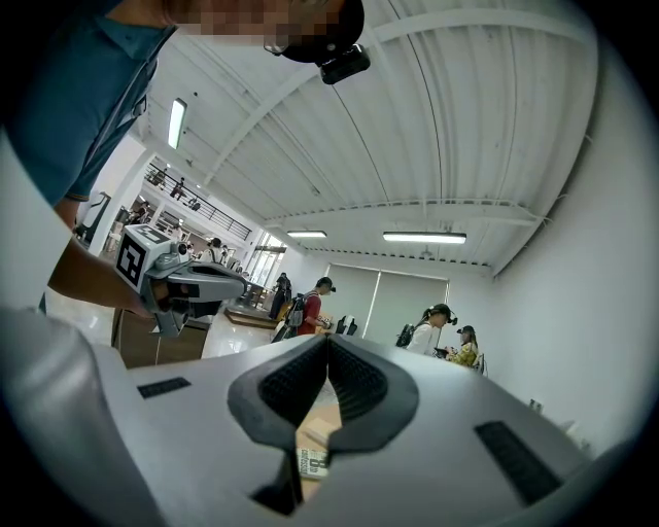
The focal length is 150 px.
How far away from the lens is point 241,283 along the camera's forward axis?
239 millimetres

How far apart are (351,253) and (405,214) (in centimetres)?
257.4

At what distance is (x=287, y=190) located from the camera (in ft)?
8.19

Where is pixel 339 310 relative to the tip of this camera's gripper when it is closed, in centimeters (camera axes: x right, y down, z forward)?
(21.8, 126.8, 407.0)

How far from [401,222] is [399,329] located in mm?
2360

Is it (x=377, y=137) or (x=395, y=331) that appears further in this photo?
(x=395, y=331)

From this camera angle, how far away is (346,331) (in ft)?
11.48

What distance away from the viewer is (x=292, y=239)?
4708 mm

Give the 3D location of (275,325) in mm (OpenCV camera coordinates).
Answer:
(-1611, 1820, 4148)

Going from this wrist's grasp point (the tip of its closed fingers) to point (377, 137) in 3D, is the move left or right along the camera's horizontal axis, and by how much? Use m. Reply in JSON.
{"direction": "right", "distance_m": 0.438}

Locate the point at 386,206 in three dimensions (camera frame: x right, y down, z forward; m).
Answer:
(0.789, -0.806, 2.096)

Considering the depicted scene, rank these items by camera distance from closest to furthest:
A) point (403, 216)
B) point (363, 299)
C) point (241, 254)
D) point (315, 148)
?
point (315, 148)
point (403, 216)
point (363, 299)
point (241, 254)

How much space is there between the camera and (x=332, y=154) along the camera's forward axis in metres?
1.57

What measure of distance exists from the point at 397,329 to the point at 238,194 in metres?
4.74

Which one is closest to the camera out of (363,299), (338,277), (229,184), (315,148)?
(315,148)

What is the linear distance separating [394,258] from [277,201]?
2991 millimetres

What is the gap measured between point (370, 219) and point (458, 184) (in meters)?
1.28

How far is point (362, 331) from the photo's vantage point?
3.63 m

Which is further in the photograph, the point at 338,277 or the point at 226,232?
the point at 226,232

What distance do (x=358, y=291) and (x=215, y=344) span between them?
336.2 cm

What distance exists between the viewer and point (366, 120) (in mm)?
1081

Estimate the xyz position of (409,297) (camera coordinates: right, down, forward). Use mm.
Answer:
(1794, 823, 3338)

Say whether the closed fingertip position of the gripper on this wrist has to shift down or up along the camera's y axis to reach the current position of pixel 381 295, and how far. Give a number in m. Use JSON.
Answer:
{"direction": "down", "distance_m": 0.781}

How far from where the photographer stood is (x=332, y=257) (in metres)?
4.76

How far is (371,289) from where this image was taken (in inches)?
154.61

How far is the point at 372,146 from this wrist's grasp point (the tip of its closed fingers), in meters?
1.76

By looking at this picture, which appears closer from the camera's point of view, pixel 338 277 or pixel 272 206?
pixel 272 206
